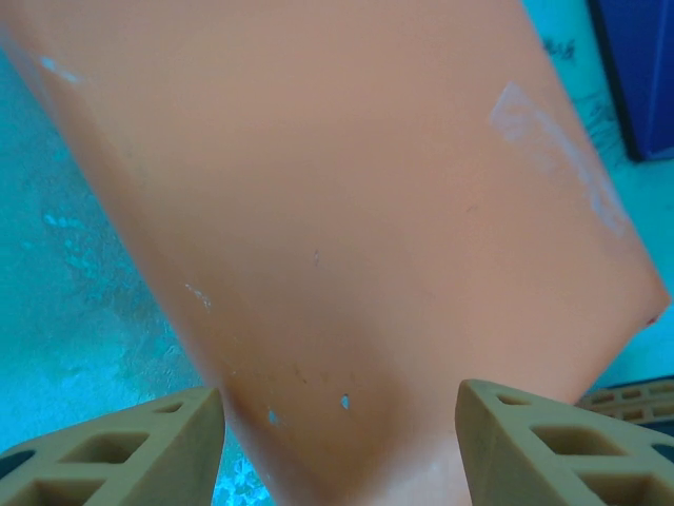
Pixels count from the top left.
Pixel (673, 151) is how far from the camera in m?

0.259m

Pixel (298, 142) vs pixel (528, 417), which is nearer the lens?

Pixel (528, 417)

What is the distance between the camera and pixel (245, 233) in m?

0.107m

I need to know: is pixel (619, 161) over 0.1m from the camera?

Yep

Estimate the camera's range to pixel (166, 200). I need it in m.

0.103m

What's the camera's distance to pixel (387, 375) in m?

0.115m

